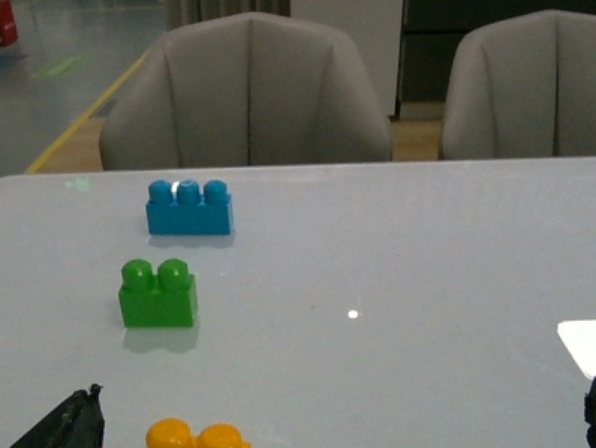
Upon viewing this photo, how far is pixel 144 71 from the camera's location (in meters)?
0.994

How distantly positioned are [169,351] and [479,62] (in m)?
0.715

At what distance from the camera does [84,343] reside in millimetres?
523

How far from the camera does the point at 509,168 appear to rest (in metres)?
0.914

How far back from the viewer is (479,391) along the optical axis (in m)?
0.467

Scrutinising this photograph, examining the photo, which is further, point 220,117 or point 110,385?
point 220,117

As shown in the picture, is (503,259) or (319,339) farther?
(503,259)

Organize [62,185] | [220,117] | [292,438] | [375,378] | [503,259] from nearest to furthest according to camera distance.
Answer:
[292,438] < [375,378] < [503,259] < [62,185] < [220,117]

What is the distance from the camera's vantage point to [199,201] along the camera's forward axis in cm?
68.5

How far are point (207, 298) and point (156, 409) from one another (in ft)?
0.505

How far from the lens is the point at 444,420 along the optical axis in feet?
1.445

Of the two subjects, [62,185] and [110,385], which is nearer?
[110,385]

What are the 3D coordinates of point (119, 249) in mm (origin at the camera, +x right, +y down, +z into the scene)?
(-206, 30, 681)

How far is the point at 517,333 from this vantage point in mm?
534

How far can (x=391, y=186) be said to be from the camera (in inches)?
33.80

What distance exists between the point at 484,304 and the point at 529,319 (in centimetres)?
4.2

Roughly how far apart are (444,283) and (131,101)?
62.9cm

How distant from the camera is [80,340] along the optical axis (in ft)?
1.729

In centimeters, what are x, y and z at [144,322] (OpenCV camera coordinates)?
(-13.9, 9.0, 53.3)

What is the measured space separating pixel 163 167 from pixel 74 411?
0.947 m

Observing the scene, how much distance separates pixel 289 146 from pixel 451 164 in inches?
10.27

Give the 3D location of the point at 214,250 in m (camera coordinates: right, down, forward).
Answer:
(-0.094, 0.031, 0.674)

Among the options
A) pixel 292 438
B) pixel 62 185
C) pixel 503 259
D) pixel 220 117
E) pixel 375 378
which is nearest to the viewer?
pixel 292 438
